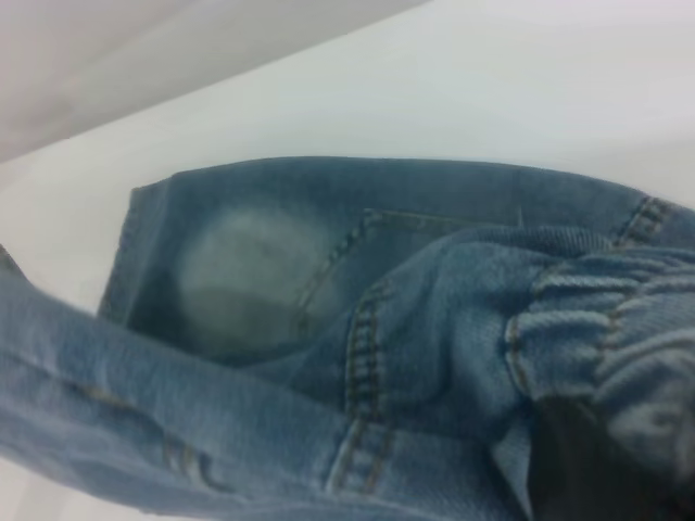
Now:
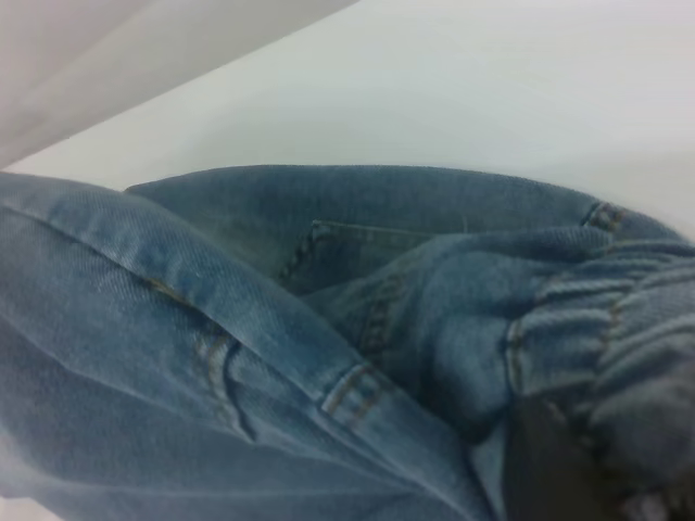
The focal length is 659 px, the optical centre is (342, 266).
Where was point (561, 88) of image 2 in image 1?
[608, 95]
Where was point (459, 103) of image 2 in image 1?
[508, 105]
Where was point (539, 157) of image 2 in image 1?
[585, 157]
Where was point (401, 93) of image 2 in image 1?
[449, 94]
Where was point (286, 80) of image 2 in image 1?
[332, 78]
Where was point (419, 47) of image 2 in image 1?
[468, 52]
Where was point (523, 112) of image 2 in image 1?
[571, 115]
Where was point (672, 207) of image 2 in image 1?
out of view
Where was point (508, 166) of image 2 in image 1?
[555, 164]
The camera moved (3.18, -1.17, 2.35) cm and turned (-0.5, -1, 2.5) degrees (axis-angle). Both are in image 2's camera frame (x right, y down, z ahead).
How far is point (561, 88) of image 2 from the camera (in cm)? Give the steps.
In image 1: (608, 95)
Lens distortion: small
Without the rotation = (608, 95) rotated by (0.5, 1, -2.5) degrees = (614, 76)
Parallax in x = 614 - 561 = 53 px
Pixels from centre = 614 - 342 = 272 px
Depth = (focal length * move right - pixels from centre * move ahead) / parallax = (659 * 3.18 - 272 * 2.35) / 53 = (2095.62 - 639.2) / 53 = 1456.42 / 53 = 27.5 cm
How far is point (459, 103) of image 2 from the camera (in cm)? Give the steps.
In image 1: (508, 105)
Lens distortion: small
Without the rotation = (508, 105) rotated by (0.5, 1, -2.5) degrees = (513, 91)
Parallax in x = 513 - 459 = 54 px
Pixels from centre = 513 - 342 = 171 px
Depth = (focal length * move right - pixels from centre * move ahead) / parallax = (659 * 3.18 - 171 * 2.35) / 54 = (2095.62 - 401.85) / 54 = 1693.77 / 54 = 31.4 cm
